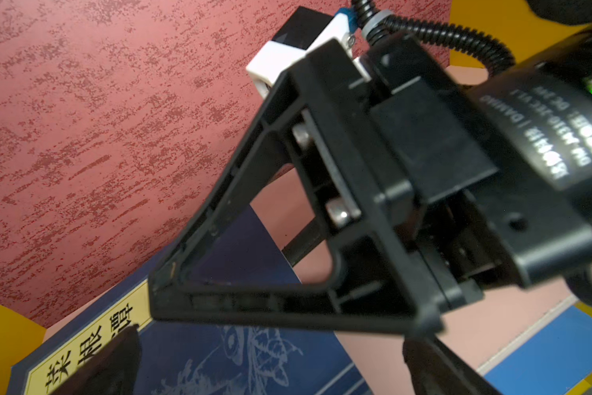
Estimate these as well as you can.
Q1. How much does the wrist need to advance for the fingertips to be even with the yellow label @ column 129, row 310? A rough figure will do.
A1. 6 cm

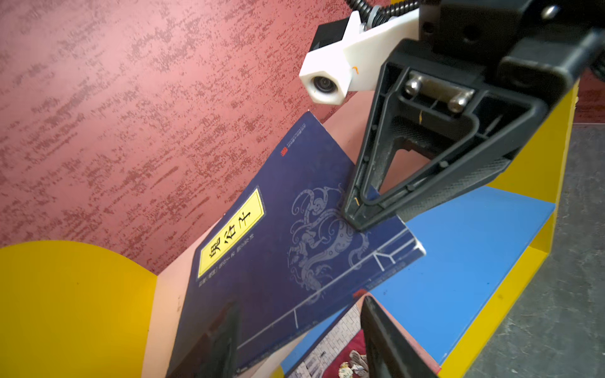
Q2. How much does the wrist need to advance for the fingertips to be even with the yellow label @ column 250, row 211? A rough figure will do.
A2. 10 cm

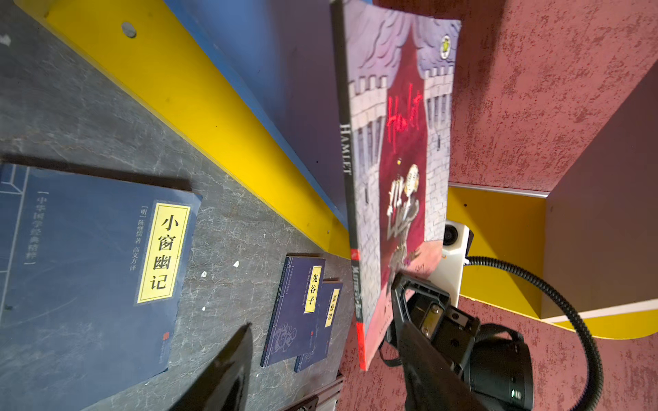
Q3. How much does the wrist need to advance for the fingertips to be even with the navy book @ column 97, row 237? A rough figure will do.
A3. 10 cm

